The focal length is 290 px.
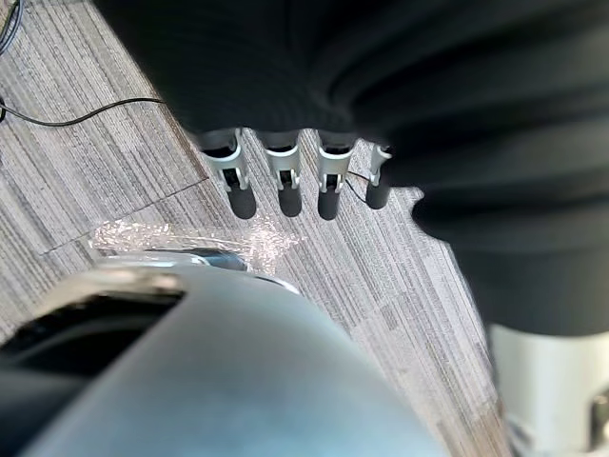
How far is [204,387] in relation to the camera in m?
0.102

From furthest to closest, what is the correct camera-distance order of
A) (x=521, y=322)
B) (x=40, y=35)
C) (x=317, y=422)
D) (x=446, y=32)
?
(x=40, y=35)
(x=317, y=422)
(x=521, y=322)
(x=446, y=32)

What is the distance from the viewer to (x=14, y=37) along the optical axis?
52.2cm

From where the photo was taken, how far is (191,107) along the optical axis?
8.1cm

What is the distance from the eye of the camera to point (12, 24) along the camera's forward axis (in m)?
0.514

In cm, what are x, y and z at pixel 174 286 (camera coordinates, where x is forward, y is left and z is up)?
(20.3, 9.7, -3.4)

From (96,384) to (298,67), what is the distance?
0.393ft

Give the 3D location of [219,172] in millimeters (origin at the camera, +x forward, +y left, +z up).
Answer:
(141, 46, 32)

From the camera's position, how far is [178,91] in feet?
0.250

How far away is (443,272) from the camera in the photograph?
92.6cm

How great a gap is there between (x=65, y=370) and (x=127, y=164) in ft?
1.982

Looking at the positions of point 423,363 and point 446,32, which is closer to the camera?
point 446,32

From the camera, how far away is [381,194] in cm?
19.2

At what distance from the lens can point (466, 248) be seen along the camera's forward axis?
0.209 feet

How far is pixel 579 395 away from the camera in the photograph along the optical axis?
0.219 feet

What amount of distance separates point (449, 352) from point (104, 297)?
3.494 ft

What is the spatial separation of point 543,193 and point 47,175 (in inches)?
30.37

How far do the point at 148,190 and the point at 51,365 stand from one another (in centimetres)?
57.6

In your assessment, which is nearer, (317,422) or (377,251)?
(317,422)

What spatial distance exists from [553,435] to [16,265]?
80.9 centimetres

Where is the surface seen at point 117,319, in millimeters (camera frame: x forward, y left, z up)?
(155, 104, -44)

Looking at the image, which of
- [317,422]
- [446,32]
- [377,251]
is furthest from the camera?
[377,251]
